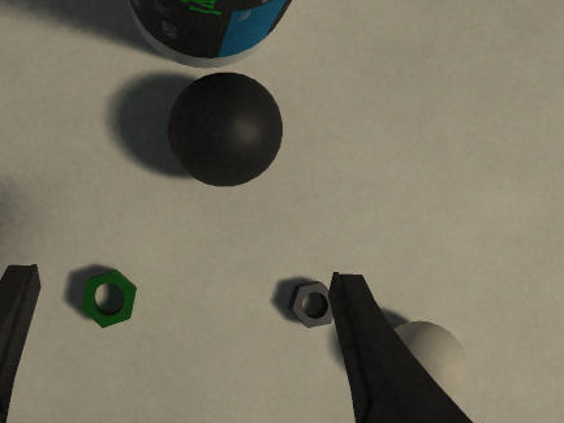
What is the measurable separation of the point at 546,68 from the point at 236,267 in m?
0.15

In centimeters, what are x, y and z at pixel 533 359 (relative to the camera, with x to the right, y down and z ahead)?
(9.9, 5.9, 26.0)

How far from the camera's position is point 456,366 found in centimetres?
22.3

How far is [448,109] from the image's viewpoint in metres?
0.26

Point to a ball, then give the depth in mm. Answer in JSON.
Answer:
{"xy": [224, 129], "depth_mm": 193}

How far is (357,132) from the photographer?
24.7 cm

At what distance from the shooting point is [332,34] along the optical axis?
246 millimetres

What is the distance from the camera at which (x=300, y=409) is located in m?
0.24

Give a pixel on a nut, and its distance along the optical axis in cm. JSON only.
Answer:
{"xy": [97, 310], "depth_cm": 21.6}

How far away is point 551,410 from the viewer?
0.26m

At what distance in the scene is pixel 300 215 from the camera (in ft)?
0.79

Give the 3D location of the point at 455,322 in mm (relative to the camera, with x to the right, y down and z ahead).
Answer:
(68, 44, 254)

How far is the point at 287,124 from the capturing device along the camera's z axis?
241mm
